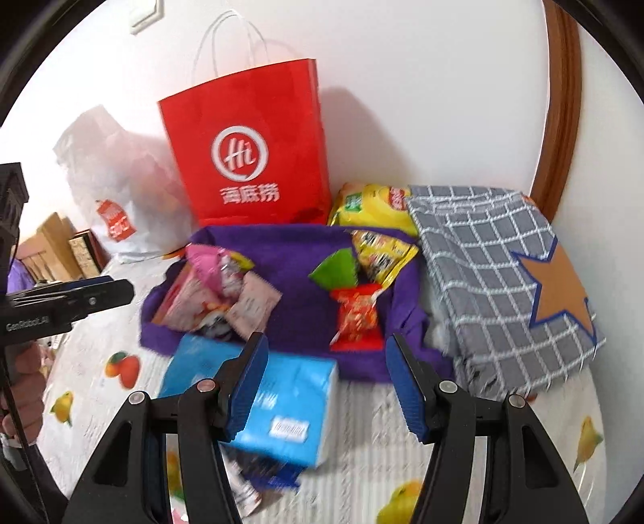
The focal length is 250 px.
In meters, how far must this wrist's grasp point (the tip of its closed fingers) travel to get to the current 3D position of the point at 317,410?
0.071

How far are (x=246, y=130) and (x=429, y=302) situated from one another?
323 mm

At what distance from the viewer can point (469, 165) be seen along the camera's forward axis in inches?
15.43

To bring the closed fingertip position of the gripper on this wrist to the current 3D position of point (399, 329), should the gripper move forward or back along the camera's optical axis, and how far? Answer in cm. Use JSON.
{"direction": "forward", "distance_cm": 10.7}

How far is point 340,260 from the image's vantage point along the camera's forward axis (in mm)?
260

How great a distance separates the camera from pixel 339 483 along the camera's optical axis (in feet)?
0.522

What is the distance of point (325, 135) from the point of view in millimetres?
385

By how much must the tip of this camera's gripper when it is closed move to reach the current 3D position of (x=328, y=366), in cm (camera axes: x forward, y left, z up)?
(5.8, 0.0, -3.6)

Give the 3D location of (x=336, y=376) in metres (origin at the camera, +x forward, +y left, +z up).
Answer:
(0.200, -0.008, -0.087)

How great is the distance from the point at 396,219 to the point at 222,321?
28.1 centimetres

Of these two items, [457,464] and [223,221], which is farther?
[223,221]

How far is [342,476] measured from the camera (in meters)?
0.164

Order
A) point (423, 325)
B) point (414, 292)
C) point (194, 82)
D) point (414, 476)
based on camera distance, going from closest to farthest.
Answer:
point (414, 476) < point (423, 325) < point (414, 292) < point (194, 82)

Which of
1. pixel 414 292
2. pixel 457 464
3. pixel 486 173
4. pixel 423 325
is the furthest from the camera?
pixel 486 173

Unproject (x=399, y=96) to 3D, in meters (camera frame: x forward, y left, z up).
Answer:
(0.323, -0.121, 0.297)

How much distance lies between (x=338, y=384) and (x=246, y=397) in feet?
0.565

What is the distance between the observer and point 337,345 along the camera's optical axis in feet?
0.841

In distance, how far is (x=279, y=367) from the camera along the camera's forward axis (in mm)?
186

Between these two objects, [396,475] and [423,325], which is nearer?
[396,475]

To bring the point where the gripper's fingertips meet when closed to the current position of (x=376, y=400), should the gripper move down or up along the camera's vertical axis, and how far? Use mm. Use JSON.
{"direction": "down", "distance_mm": 85}

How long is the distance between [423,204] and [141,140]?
578mm

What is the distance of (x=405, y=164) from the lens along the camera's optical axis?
1.348 ft

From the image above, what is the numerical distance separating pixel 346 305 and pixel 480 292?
0.162 meters

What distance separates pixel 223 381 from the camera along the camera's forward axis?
0.243 ft

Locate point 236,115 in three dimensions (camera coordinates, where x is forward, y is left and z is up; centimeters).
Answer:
(25.5, 11.6, 20.3)

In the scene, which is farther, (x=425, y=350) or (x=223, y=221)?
(x=223, y=221)
